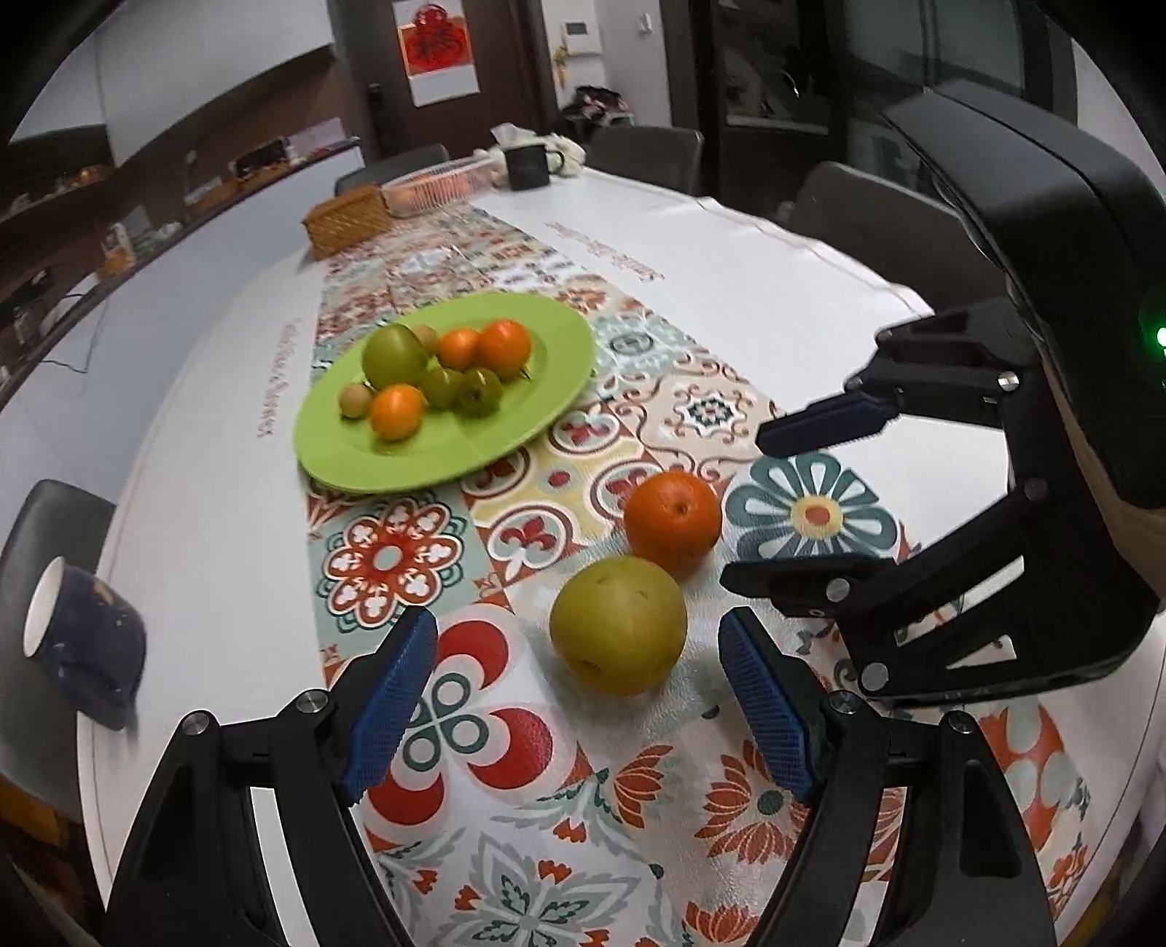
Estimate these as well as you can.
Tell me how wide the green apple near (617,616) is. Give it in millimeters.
45 millimeters
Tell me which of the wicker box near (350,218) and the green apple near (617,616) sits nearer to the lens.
The green apple
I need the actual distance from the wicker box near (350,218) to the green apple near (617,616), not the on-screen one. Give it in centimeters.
86.9 centimeters
